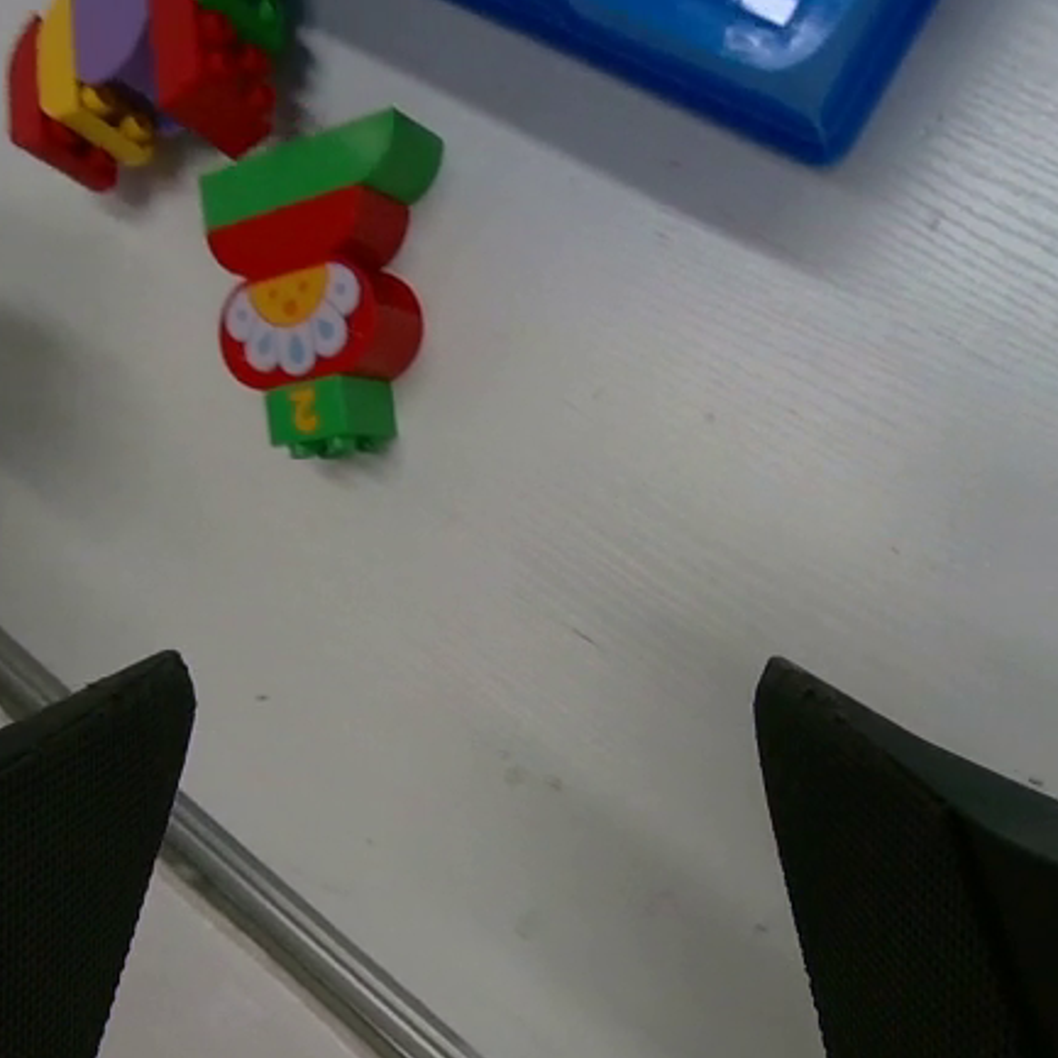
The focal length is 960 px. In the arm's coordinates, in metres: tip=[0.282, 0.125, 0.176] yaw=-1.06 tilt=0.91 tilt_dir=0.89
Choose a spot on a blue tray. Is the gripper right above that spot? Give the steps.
Blue tray: at (780, 54)
Where the gripper would land: (719, 598)
Gap right in the image ~ 0.029 m
Gap up in the image ~ 0.126 m
Image right, in the arm's axes = (cos(yaw), sin(yaw)) = (cos(-1.06), sin(-1.06)) = (0.489, -0.872)
Image up, in the arm's axes = (-sin(yaw), cos(yaw)) = (0.872, 0.489)
Move = gap right * image right + gap up * image up = 0.029 * (0.489, -0.872) + 0.126 * (0.872, 0.489) = (0.124, 0.036) m
New position = tip + move = (0.282, 0.125) + (0.124, 0.036) = (0.406, 0.161) m
Distance to move = sqrt(0.124**2 + 0.036**2) = 0.129 m
Lined up (within 0.02 m)? 0.129 >= 0.02, so no
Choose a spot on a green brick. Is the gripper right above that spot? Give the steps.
Green brick: at (382, 152)
Where the gripper would land: (719, 598)
Gap right in the image ~ -0.099 m
Gap up in the image ~ 0.137 m
Image right, in the arm's axes = (cos(yaw), sin(yaw)) = (cos(-1.06), sin(-1.06)) = (0.489, -0.872)
Image up, in the arm's axes = (-sin(yaw), cos(yaw)) = (0.872, 0.489)
Move = gap right * image right + gap up * image up = -0.099 * (0.489, -0.872) + 0.137 * (0.872, 0.489) = (0.071, 0.153) m
New position = tip + move = (0.282, 0.125) + (0.071, 0.153) = (0.353, 0.278) m
Distance to move = sqrt(0.071**2 + 0.153**2) = 0.169 m
Lined up (within 0.02 m)? 0.169 >= 0.02, so no
